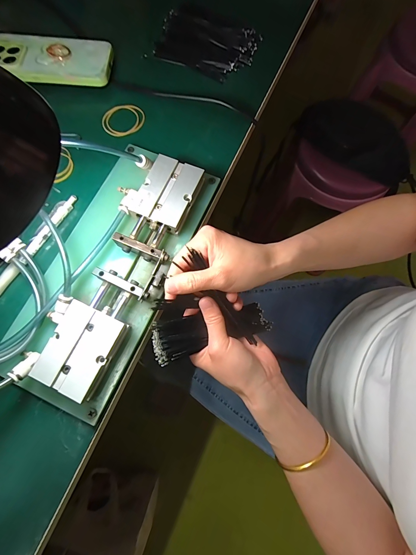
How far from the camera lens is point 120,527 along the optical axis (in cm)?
63.2

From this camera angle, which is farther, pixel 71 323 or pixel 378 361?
pixel 378 361

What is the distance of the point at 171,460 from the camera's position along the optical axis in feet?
2.863

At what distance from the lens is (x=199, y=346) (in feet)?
0.887

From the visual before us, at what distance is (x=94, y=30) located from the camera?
1.271ft

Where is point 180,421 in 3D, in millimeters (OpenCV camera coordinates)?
(-96, 497, 919)

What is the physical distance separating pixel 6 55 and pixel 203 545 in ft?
5.013

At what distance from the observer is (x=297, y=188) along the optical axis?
727 mm

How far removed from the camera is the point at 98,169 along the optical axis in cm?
31.9

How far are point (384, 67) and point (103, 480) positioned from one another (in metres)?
1.438

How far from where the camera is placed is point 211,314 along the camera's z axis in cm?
26.2

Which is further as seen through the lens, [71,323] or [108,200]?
[108,200]

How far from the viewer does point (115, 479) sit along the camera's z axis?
73.4 centimetres

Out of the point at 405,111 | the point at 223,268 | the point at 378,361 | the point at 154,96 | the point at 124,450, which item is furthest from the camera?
the point at 405,111

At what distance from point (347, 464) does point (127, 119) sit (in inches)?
18.01

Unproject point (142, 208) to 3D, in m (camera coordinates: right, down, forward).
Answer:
(-0.067, -0.071, 0.274)

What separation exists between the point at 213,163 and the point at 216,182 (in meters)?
0.034

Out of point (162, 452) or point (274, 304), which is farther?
point (162, 452)

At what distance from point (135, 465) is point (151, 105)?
943 mm

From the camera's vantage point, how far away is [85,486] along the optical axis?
0.693 metres

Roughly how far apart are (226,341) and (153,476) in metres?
0.825

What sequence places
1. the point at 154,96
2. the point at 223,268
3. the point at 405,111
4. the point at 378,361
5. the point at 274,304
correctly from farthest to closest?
the point at 405,111 → the point at 274,304 → the point at 154,96 → the point at 378,361 → the point at 223,268

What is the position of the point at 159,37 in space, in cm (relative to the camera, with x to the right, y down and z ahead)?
(-6.8, -33.7, 37.4)
